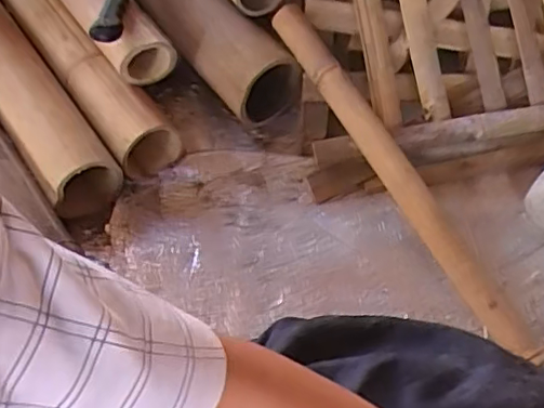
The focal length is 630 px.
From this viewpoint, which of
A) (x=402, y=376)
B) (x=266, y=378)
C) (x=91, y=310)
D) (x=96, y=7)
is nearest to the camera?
(x=91, y=310)

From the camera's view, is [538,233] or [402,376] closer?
[402,376]

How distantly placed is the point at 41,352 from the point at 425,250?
0.53 metres

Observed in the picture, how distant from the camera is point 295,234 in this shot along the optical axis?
735mm

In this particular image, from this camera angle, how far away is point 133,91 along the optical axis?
30.13 inches

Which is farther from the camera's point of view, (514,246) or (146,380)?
(514,246)

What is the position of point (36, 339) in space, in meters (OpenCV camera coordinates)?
(-0.093, 0.053, 0.262)

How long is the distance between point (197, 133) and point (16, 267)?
0.57 m

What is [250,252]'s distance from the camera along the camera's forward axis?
72.3 cm

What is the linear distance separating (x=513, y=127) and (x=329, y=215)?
258mm

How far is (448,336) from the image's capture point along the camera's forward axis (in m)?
0.54

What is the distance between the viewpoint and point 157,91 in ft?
2.80

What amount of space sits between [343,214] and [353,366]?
29.1 cm

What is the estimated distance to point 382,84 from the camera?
78.1 cm

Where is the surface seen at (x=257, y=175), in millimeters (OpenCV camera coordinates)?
(-17, -36, 793)

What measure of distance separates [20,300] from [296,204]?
21.00 inches

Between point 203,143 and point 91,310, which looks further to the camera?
point 203,143

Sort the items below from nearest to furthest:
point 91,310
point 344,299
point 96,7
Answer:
1. point 91,310
2. point 344,299
3. point 96,7

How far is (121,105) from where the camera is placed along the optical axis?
0.74 meters

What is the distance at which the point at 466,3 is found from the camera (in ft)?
2.64

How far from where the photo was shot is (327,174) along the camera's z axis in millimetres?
779

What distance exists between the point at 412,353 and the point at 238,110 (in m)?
0.43

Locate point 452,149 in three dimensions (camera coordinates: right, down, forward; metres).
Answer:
(0.235, -0.070, 0.794)
